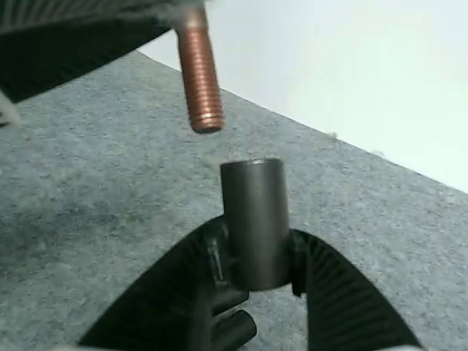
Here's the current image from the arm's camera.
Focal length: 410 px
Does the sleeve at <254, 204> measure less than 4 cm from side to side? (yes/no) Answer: yes
